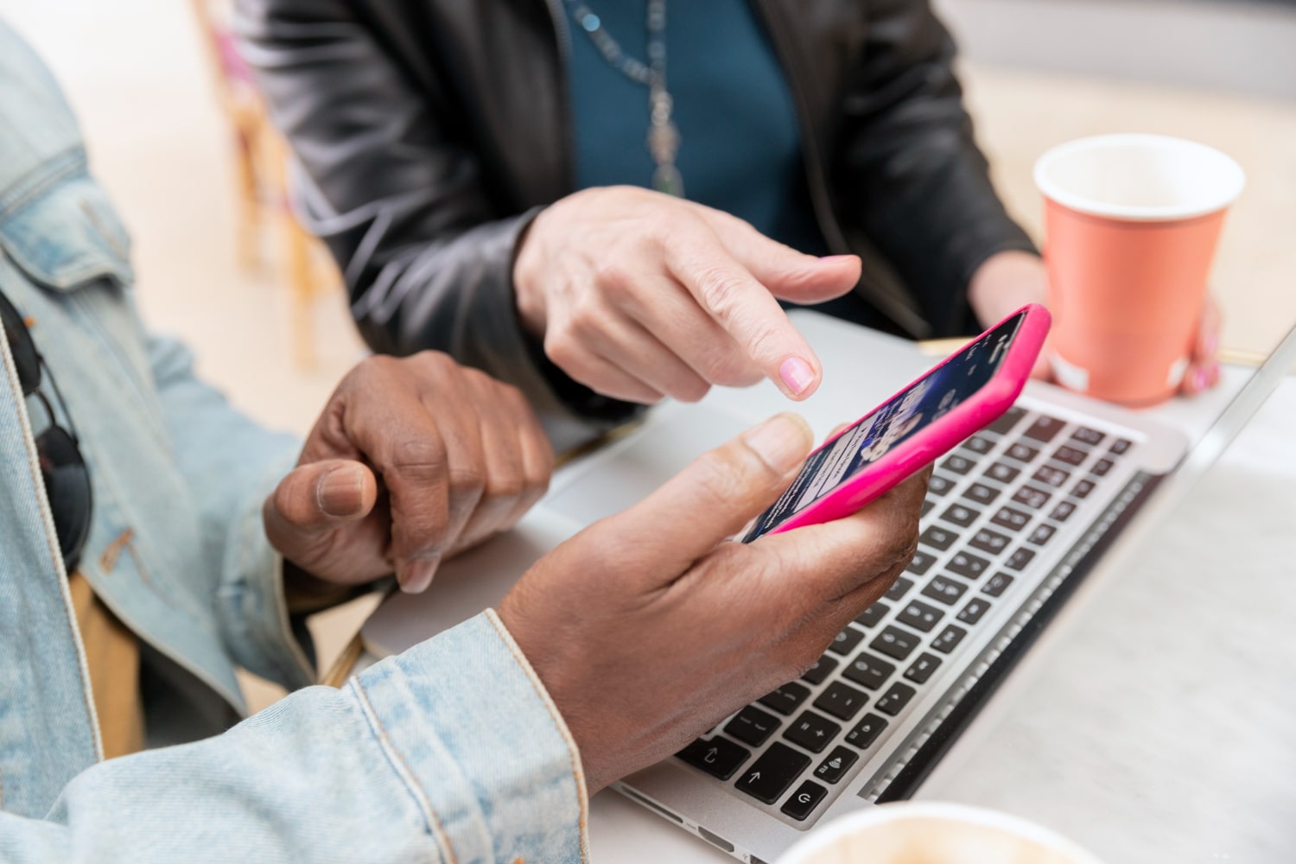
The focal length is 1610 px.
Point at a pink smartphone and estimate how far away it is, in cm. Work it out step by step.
Location: (911, 427)
Opposite edges: (743, 540), (1049, 323)
Size in the image = sqrt((1049 - 743)^2 + (540 - 323)^2) = 375 px
Real size ≈ 11.2 cm
Distance from the camera = focal length * real size / size in the image = 1610 * 11.2 / 375 = 48.1 cm
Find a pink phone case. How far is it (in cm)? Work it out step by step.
Location: (938, 428)
Opposite edges: (767, 531), (1050, 321)
Size in the image = sqrt((1050 - 767)^2 + (531 - 321)^2) = 352 px
Real size ≈ 10.0 cm
Distance from the camera = focal length * real size / size in the image = 1610 * 10.0 / 352 = 45.7 cm
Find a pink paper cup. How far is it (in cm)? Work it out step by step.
Location: (1130, 259)
Opposite edges: (1112, 399), (1146, 135)
Size in the image = sqrt((1146 - 1112)^2 + (399 - 135)^2) = 266 px
Real size ≈ 11.0 cm
Distance from the camera = focal length * real size / size in the image = 1610 * 11.0 / 266 = 66.6 cm
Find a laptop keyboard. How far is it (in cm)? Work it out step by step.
Location: (914, 613)
Opposite edges: (751, 796), (1081, 427)
Size in the image = sqrt((1081 - 751)^2 + (796 - 427)^2) = 495 px
Real size ≈ 17.4 cm
Distance from the camera = focal length * real size / size in the image = 1610 * 17.4 / 495 = 56.6 cm
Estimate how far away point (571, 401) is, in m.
0.711
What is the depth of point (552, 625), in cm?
48.4
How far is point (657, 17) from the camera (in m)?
0.887
